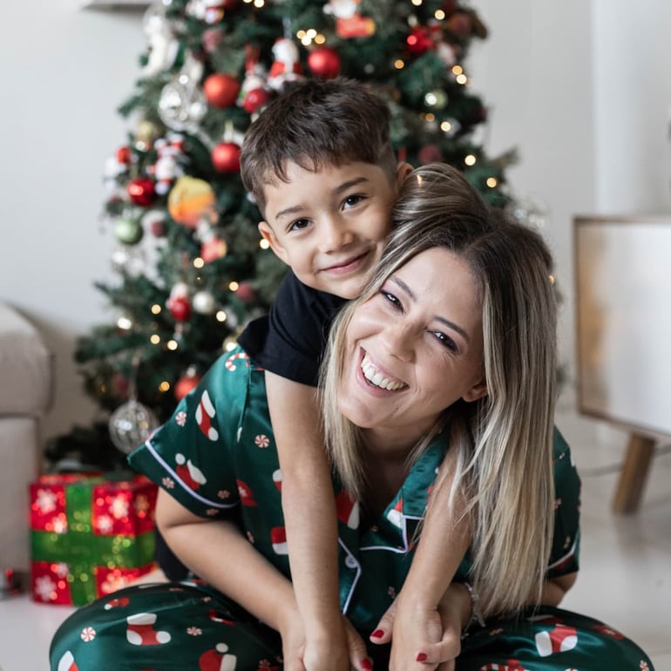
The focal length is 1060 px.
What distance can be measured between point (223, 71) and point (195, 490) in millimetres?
1091

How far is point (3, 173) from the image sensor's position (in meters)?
2.65

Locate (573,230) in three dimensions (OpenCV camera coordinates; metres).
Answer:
(0.58, -0.26, 2.58)

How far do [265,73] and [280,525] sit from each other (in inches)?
46.5

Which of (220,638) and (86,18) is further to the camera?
(86,18)

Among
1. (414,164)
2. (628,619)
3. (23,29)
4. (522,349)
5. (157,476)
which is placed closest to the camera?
(522,349)

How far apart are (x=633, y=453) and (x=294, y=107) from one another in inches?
60.5

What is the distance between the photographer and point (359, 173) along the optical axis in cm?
120

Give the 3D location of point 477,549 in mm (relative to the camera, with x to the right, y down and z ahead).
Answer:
(168, 252, 1246)

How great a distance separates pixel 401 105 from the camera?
7.19ft

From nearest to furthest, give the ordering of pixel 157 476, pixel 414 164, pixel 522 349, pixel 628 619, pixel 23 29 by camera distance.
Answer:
pixel 522 349 → pixel 157 476 → pixel 628 619 → pixel 414 164 → pixel 23 29

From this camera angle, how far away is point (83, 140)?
8.96 ft

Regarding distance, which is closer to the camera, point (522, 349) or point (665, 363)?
point (522, 349)

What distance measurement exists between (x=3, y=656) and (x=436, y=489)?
861 mm

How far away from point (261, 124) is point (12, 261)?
1594 mm

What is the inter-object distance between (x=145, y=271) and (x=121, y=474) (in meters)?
0.65

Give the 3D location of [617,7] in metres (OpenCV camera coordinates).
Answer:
(0.85, -0.99, 3.18)

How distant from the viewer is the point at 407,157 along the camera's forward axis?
7.02ft

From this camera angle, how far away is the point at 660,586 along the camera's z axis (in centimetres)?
197

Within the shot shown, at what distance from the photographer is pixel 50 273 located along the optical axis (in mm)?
2721

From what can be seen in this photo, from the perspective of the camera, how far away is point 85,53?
271 cm

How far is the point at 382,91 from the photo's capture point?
2088mm

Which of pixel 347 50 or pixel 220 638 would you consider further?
pixel 347 50
